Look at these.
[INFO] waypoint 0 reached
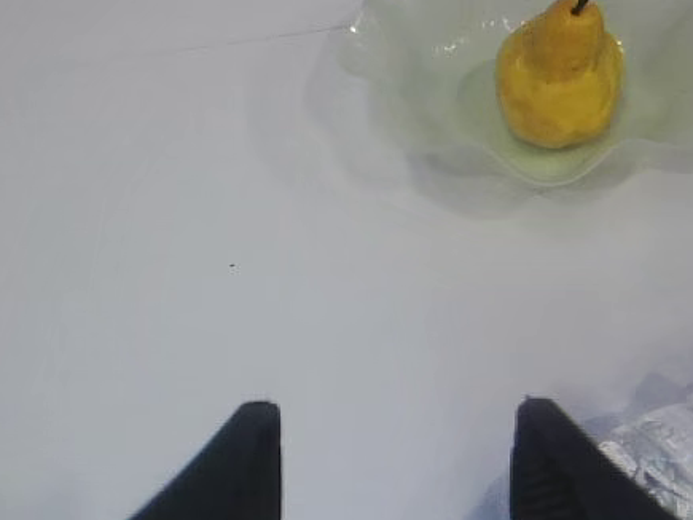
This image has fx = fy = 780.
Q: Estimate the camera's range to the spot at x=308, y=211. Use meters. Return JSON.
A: {"result_m": 0.432}
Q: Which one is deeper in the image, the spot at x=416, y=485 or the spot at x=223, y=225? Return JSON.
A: {"result": "spot at x=223, y=225"}
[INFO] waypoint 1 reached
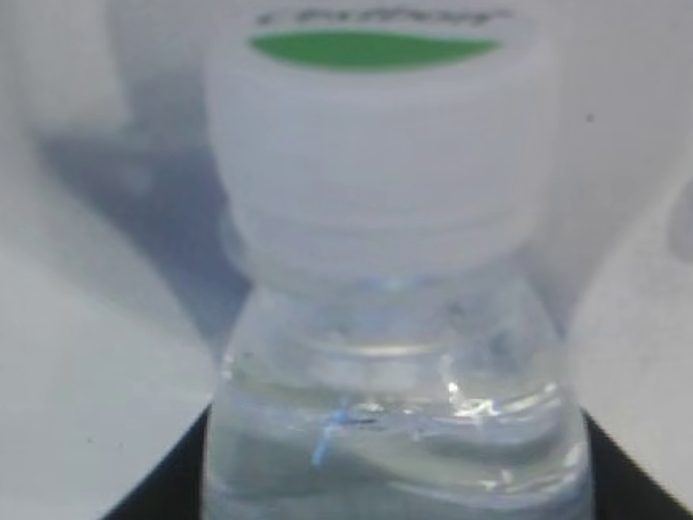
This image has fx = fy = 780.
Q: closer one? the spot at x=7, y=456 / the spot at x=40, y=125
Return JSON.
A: {"result": "spot at x=40, y=125"}
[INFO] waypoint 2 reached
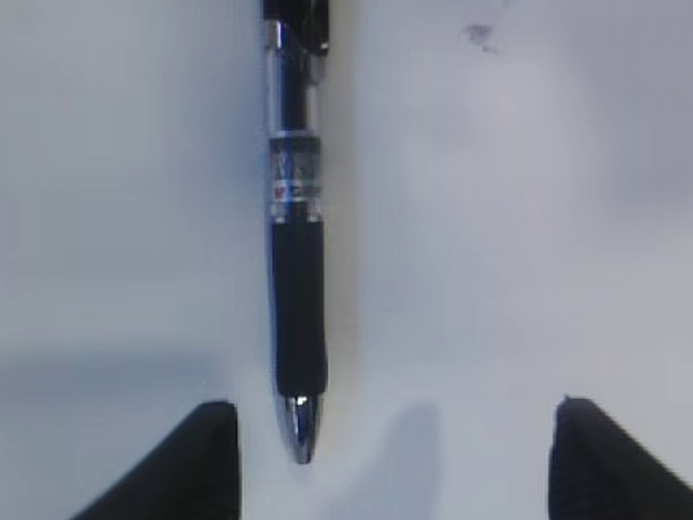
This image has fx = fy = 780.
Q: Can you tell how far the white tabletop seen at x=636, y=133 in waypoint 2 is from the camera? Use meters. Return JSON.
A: {"result_m": 0.168}
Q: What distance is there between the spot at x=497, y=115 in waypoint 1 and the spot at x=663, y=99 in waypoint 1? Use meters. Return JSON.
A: {"result_m": 0.022}
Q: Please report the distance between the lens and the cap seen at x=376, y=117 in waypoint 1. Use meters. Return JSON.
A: {"result_m": 0.102}
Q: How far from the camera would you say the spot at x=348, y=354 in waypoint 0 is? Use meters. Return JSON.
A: {"result_m": 0.375}
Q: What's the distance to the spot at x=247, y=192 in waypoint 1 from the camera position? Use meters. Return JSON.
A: {"result_m": 0.116}
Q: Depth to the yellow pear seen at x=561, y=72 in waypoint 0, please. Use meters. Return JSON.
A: {"result_m": 0.392}
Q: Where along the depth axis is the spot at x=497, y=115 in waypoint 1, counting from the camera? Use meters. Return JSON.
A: {"result_m": 0.104}
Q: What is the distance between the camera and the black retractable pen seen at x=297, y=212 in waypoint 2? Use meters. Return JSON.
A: {"result_m": 0.164}
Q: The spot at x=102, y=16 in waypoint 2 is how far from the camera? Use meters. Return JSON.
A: {"result_m": 0.172}
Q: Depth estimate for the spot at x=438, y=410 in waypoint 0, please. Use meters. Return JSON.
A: {"result_m": 0.353}
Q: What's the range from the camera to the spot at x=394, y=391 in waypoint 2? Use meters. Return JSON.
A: {"result_m": 0.175}
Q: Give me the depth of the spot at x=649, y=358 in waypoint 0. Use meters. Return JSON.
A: {"result_m": 0.357}
